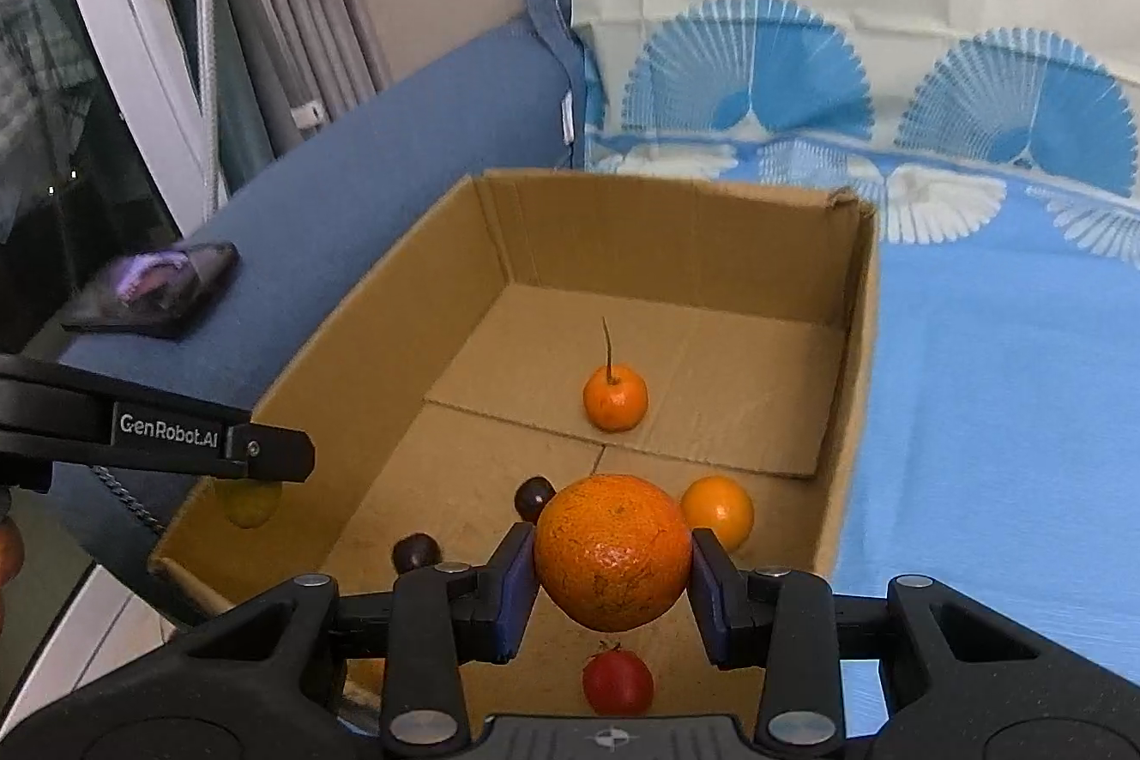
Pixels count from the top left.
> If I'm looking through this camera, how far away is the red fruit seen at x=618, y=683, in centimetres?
25.5 cm
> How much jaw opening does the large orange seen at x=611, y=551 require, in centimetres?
3.2 cm
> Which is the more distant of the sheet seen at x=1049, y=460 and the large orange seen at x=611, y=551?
The sheet
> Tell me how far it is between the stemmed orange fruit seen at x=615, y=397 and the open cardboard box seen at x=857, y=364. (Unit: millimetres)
149 mm
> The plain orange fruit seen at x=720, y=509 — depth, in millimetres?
305 mm
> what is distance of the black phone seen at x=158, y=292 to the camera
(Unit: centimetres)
32.9 cm
